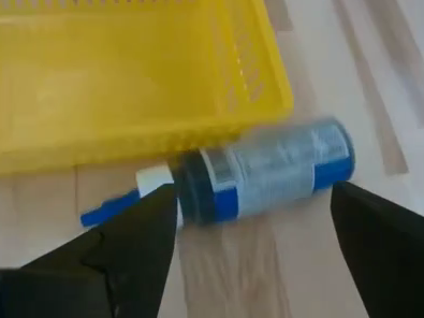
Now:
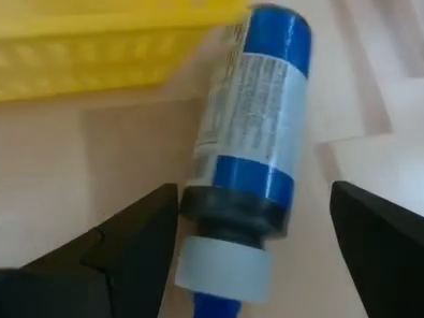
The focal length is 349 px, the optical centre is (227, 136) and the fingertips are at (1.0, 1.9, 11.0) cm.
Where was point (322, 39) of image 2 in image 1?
[346, 95]
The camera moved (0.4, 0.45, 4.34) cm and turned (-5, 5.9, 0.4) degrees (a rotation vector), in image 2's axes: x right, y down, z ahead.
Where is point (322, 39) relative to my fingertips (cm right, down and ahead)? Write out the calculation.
Match in image 1: (346, 95)
Lens distortion: small
With the camera's turn undone = (346, 95) rotated by (5, -5.9, -0.4) degrees = (308, 65)
Shift in y = 65 - 39 = 26 px
Pixels from centre = 65 - 136 = -71 px
Depth = (focal length * move down - pixels from centre * move ahead) / shift = (349 * 0.45 - (-71) * 4.34) / 26 = (157.05 - (-308.14)) / 26 = 465.19 / 26 = 17.9 cm
Right of the camera = (x - centre x) * depth / focal length = (322 - 227) * 17.9 / 349 = 4.9 cm
Down from the camera = (y - centre y) * depth / focal length = (39 - 136) * 17.9 / 349 = -5.0 cm
From the fingertips = (right, down, depth) - fingertips = (4.9, -5.0, 17.9) - (1.0, 1.9, 11.0) = (3.9, -6.9, 6.9) cm
Between the fingers? no
